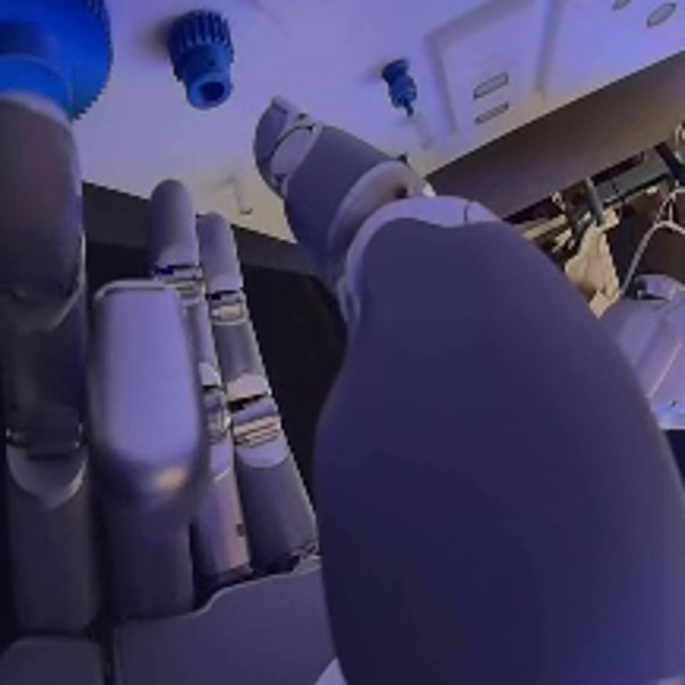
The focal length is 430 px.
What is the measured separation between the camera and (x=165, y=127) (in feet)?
0.578

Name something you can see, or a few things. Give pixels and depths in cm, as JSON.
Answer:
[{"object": "blue gear", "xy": [11, 39], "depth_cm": 8.0}]

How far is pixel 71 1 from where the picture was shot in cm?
8.6

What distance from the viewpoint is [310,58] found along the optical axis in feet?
0.566

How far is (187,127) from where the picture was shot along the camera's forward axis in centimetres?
18.3

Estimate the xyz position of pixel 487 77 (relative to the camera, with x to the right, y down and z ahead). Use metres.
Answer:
(0.084, -0.120, 0.217)

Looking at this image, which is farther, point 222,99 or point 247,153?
point 247,153

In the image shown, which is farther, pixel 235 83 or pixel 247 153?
pixel 247 153

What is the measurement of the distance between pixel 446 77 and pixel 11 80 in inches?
7.79

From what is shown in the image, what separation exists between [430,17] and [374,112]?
0.221 ft

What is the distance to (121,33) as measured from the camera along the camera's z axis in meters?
0.119

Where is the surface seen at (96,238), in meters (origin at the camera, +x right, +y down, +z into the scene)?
(-0.152, -0.051, 0.235)

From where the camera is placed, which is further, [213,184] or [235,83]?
[213,184]

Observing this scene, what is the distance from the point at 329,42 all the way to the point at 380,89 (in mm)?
55

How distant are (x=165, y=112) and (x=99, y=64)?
6.0cm

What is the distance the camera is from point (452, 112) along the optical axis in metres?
0.248

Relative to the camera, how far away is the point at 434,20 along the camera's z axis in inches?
6.75

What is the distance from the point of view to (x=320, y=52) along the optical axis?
0.170m
